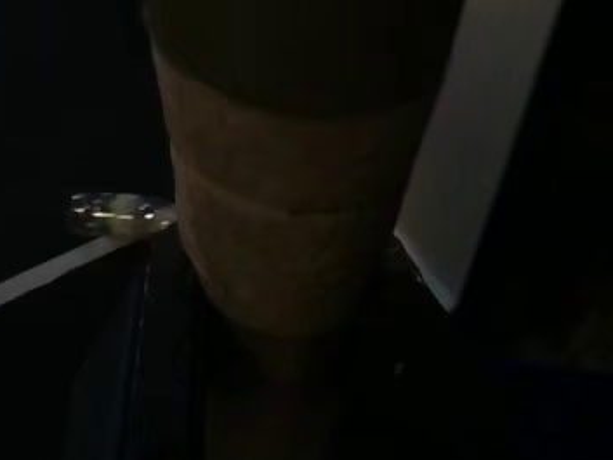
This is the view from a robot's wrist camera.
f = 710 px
I'd like the distance from the camera to the spot at pixel (282, 398). approx. 8.0 centimeters
Could you check if the spot at pixel (77, 440) is closer to the camera than 10 centimeters? yes
How far do you reckon the spot at pixel (77, 440) is from the spot at pixel (181, 299)? approx. 1.6 centimeters
For the spot at pixel (181, 299) and the spot at pixel (151, 210), which is farther from the camera? the spot at pixel (151, 210)
Compare the spot at pixel (75, 238) with the spot at pixel (264, 223): which one is closer to the camera? the spot at pixel (264, 223)
Guess how far the spot at pixel (247, 316) is from the lens. approx. 7.1 centimeters
